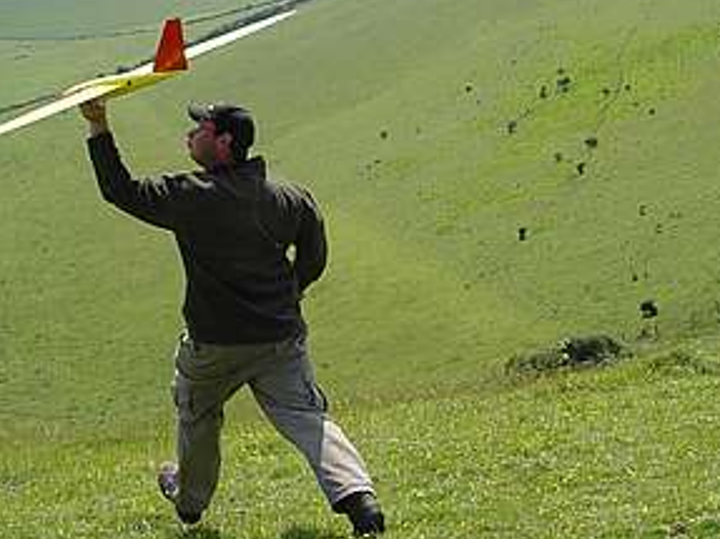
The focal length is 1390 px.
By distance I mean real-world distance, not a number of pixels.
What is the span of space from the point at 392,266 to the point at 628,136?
55.9 ft

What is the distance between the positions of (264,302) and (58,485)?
18.7 feet

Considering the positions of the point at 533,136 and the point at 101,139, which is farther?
the point at 533,136

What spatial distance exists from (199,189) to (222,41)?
4.81 meters

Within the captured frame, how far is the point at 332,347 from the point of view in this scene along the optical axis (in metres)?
54.9

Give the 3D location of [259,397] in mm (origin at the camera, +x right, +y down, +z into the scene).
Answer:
(-827, 1060, 11725)

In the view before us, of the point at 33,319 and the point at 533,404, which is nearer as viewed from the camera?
the point at 533,404

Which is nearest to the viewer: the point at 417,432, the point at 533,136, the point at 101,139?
the point at 101,139

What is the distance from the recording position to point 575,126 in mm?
77499

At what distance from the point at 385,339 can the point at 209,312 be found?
43.4 metres

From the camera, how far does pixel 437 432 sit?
52.5ft

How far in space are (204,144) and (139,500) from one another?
4.59 metres

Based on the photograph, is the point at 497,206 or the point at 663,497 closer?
the point at 663,497

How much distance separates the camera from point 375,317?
189ft

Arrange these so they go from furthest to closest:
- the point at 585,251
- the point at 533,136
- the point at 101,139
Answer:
the point at 533,136
the point at 585,251
the point at 101,139

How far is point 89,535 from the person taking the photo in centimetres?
1309

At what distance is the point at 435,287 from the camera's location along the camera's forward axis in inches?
2359

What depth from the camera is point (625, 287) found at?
53646 mm

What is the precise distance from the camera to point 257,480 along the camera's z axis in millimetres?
14167

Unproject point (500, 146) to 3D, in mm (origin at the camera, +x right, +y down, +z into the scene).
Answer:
(7968, -6973, 78313)

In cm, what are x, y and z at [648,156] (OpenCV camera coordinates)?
(1440, -562, 6841)

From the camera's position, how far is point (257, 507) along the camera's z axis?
1299 centimetres

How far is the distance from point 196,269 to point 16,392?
156 ft
